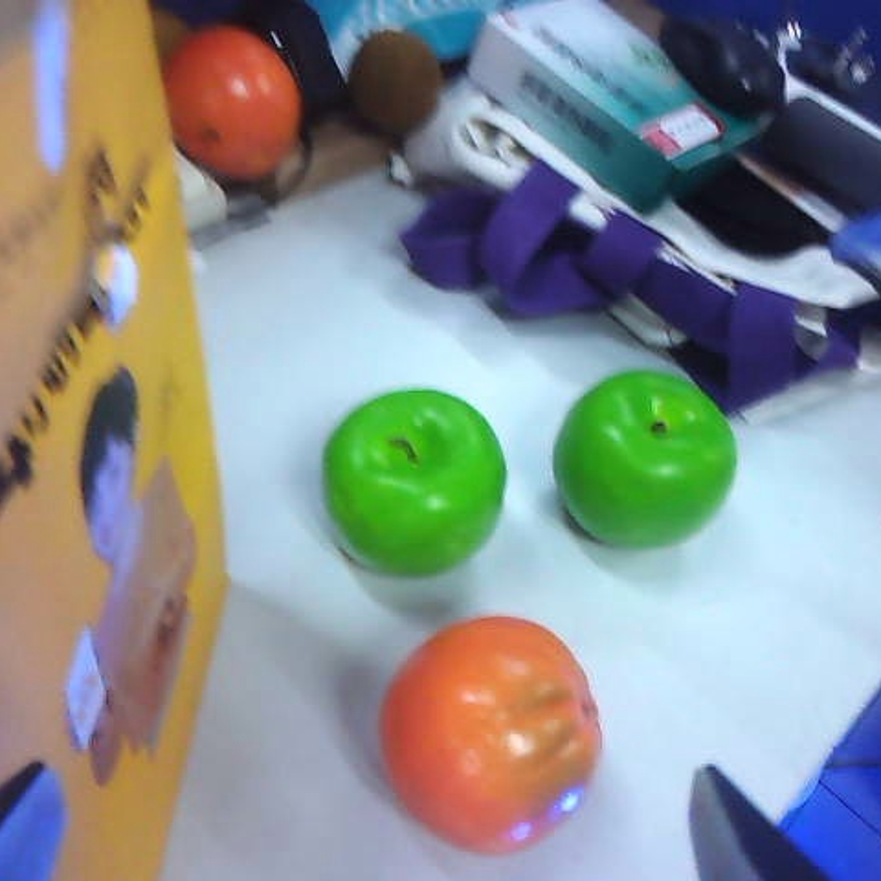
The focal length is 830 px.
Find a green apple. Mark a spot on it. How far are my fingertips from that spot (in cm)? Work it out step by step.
Where the fingertips would meet: pixel (371, 776), depth: about 9.5 cm
Green apple: pixel (643, 445), depth: about 35.1 cm
Forward = object depth - fingertip depth = 35.1 - 9.5 = 25.6 cm
Right of the fingertips: about 9.0 cm
Down from the fingertips: about -3.7 cm
Straight-line distance = sqrt(forward^2 + right^2 + down^2) = sqrt(25.6^2 + 9.0^2 + (-3.7)^2) = 27.4 cm
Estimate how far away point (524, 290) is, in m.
0.477
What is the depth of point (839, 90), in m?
0.541
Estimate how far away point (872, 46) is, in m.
0.651
